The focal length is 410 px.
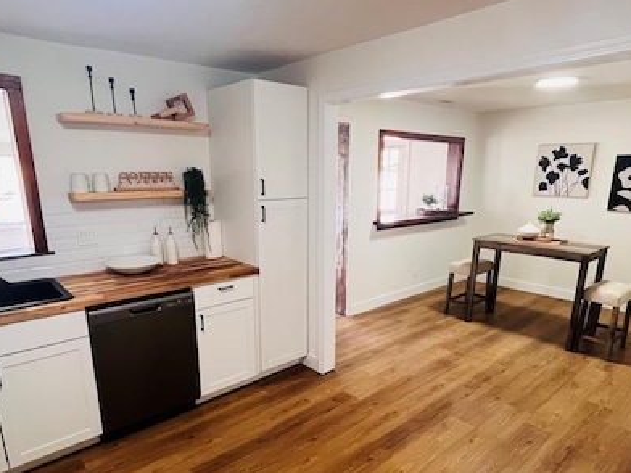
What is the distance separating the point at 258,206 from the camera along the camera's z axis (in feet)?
9.54

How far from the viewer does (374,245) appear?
486 centimetres

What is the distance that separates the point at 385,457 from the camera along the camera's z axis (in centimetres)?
223

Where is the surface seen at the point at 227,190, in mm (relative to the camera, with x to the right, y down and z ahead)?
(-665, -321, 3164)

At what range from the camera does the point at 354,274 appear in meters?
4.70

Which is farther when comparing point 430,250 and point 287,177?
point 430,250

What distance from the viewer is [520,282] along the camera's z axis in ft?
18.7

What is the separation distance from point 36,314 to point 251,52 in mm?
2080

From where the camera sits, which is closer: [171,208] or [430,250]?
[171,208]

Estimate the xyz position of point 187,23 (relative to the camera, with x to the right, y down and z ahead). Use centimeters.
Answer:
(-67, -110, 231)

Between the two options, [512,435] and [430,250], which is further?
[430,250]

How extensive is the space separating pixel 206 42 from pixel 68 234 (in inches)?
59.3

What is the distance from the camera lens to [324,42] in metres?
2.69

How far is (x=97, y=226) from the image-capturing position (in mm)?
2821

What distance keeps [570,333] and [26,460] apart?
4.19 m

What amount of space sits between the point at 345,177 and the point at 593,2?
2.79 meters

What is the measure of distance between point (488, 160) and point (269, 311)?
4.39 m

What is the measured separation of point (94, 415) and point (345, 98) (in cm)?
252

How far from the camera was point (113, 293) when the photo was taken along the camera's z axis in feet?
7.69

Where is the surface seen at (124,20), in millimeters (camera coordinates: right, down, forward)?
(-979, -1087, 2251)

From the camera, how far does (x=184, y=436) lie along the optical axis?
2.41 metres

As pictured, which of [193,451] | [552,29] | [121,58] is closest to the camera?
[552,29]

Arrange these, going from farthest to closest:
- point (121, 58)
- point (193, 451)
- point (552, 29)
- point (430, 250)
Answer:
1. point (430, 250)
2. point (121, 58)
3. point (193, 451)
4. point (552, 29)
